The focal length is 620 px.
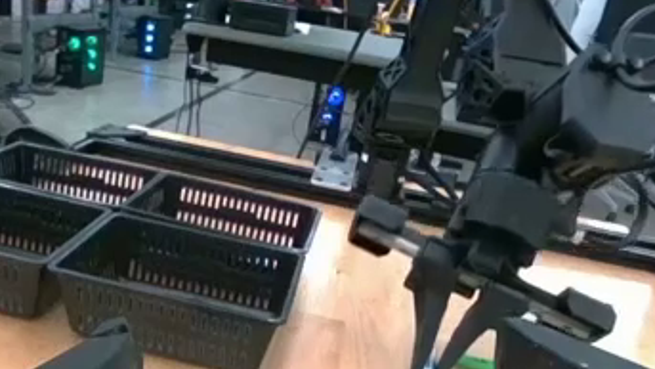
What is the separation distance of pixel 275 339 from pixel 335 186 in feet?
1.128

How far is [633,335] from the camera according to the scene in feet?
1.864

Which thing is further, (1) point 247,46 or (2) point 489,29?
(1) point 247,46

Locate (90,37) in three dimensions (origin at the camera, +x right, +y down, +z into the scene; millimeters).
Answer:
(-1630, -1008, 4165)

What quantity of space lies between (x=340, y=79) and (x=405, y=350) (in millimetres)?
677

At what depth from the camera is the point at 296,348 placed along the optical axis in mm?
435

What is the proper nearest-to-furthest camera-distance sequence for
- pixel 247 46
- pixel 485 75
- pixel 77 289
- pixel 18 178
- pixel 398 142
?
1. pixel 77 289
2. pixel 485 75
3. pixel 18 178
4. pixel 398 142
5. pixel 247 46

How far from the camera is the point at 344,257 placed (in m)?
0.607

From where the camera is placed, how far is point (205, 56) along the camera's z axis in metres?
1.176

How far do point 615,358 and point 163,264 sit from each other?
1.396 feet

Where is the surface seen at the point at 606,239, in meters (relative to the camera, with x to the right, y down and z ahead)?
(0.331, 0.069, 0.778)

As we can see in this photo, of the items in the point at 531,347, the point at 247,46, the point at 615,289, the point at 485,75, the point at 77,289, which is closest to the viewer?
the point at 531,347

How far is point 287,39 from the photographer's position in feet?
3.706

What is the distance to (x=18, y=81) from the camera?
3.799 metres

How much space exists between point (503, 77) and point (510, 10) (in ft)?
0.205

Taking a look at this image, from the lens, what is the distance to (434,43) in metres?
0.651

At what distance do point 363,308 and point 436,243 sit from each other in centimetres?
11.1

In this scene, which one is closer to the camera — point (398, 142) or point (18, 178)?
point (18, 178)

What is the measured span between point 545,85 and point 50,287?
0.364 metres

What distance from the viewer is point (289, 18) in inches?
45.51

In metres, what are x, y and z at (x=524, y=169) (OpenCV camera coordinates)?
(0.131, -0.009, 0.438)

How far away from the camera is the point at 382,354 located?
0.451m

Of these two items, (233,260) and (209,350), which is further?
(233,260)
